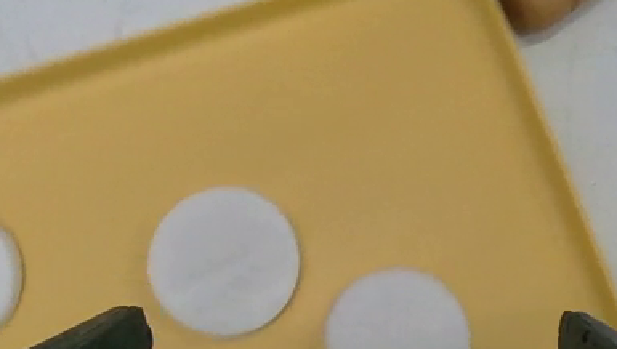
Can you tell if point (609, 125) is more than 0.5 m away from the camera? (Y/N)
N
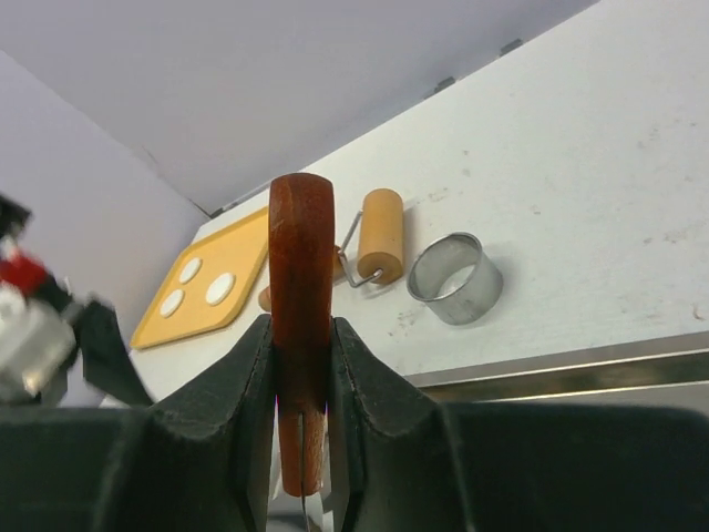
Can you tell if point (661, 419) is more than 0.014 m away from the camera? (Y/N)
Y
